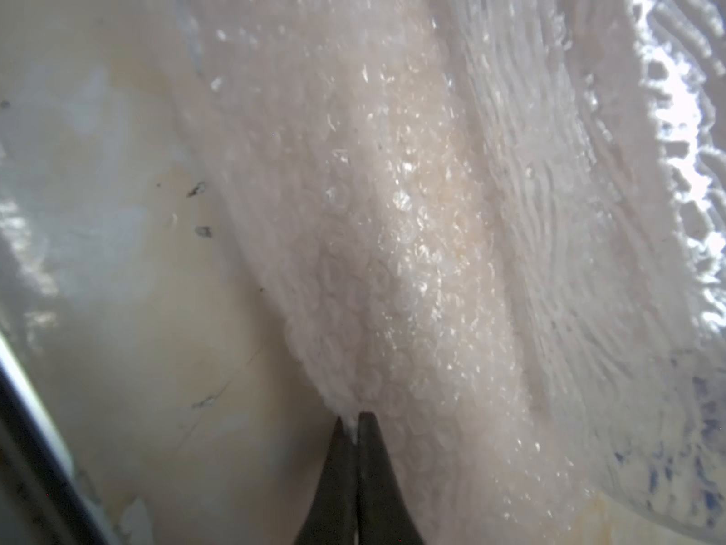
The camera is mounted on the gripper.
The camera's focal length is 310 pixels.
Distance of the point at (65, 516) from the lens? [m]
0.066
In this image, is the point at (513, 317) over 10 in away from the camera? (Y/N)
N
